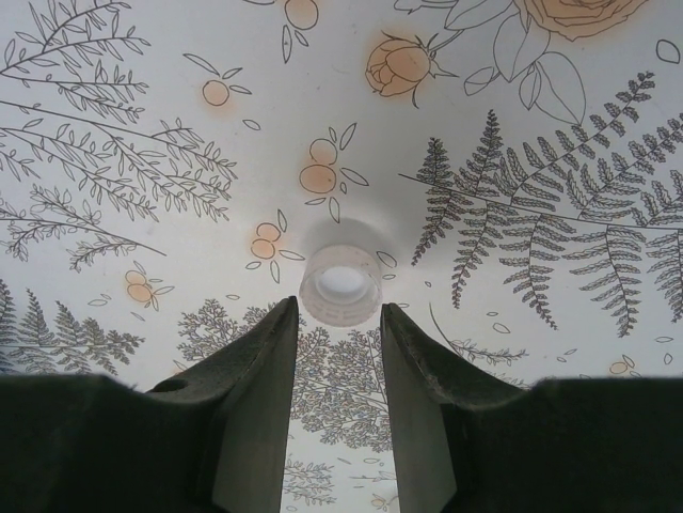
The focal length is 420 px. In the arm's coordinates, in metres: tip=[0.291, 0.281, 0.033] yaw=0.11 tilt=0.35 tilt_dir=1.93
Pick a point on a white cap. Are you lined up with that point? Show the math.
White cap: at (339, 291)
Spot straight below the gripper: (342, 287)
Offset right in the picture ≈ -0.001 m
Offset up in the picture ≈ -0.002 m
Picture right, in the arm's axes = (cos(yaw), sin(yaw)) = (cos(0.11), sin(0.11)) = (0.994, 0.110)
Picture up, in the arm's axes = (-sin(yaw), cos(yaw)) = (-0.110, 0.994)
Move = offset right * picture right + offset up * picture up = -0.001 * (0.994, 0.110) + (-0.002) * (-0.110, 0.994) = (-0.001, -0.002) m
Target = tip + move = (0.291, 0.281) + (-0.001, -0.002) = (0.290, 0.279) m
Length of the move = sqrt((-0.001)^2 + (-0.002)^2) = 0.002 m
Lined up (within 0.02 m)? 0.002 < 0.02, so yes
